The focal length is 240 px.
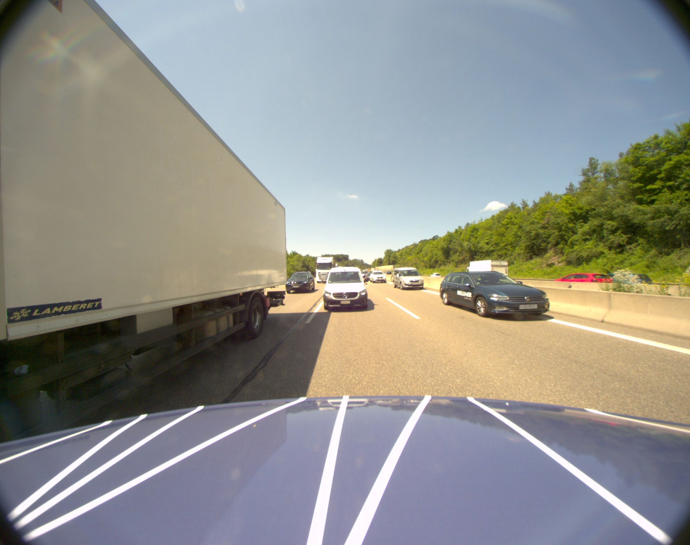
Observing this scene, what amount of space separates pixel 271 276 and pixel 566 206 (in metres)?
57.1

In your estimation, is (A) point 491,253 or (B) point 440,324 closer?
(B) point 440,324

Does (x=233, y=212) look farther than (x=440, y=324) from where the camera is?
No

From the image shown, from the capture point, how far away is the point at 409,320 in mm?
8100

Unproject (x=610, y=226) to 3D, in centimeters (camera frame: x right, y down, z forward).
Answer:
(3489, -640, 3204)

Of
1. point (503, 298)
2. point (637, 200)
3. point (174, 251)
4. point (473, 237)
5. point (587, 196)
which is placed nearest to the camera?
point (174, 251)

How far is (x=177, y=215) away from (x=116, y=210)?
86 centimetres

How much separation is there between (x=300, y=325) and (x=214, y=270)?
14.2 ft

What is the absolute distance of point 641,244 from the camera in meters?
29.5

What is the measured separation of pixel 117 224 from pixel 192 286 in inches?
50.2

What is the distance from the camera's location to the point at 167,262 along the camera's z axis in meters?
2.92

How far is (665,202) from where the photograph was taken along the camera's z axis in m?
26.5

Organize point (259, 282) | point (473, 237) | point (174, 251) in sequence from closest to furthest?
point (174, 251) < point (259, 282) < point (473, 237)

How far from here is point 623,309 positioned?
597 cm

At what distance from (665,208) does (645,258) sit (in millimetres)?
5401

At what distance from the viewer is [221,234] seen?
425 cm

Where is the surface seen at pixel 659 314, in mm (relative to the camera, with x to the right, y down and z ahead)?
(6829, 855, 5278)

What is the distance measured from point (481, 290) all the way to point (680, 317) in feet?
12.7

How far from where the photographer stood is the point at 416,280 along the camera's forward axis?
61.5 feet

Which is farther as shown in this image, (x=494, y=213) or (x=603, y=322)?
(x=494, y=213)

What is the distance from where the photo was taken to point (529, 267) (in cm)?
4450

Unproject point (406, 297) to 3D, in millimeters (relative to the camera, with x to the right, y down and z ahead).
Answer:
(3686, 1342, 14826)

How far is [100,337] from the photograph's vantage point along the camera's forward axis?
2.10 metres
